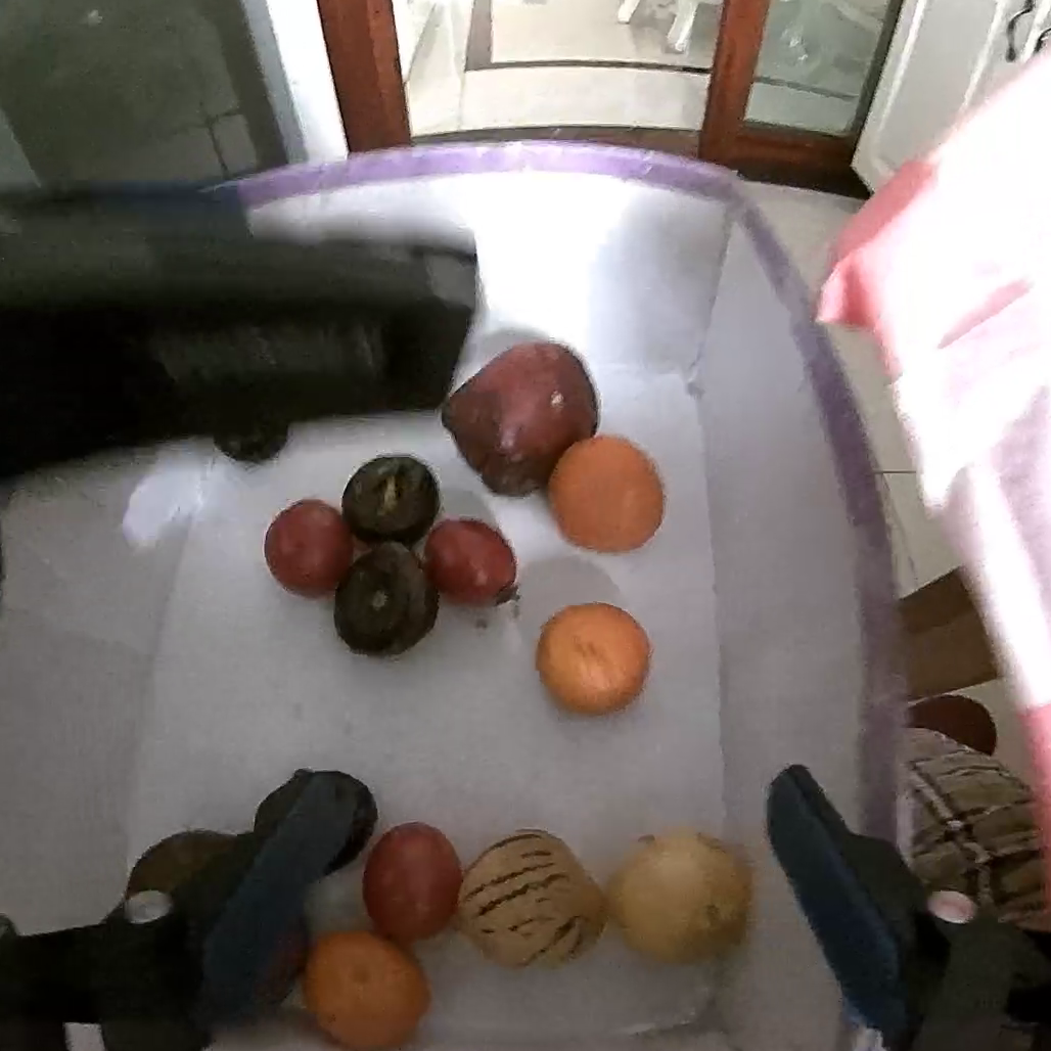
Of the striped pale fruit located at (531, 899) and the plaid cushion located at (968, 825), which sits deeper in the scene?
The plaid cushion
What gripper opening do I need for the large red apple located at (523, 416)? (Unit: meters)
0.061 meters
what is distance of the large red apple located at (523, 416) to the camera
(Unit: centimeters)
22.9 centimeters
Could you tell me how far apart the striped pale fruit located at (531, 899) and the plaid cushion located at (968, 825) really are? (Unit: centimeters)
26.5 centimeters
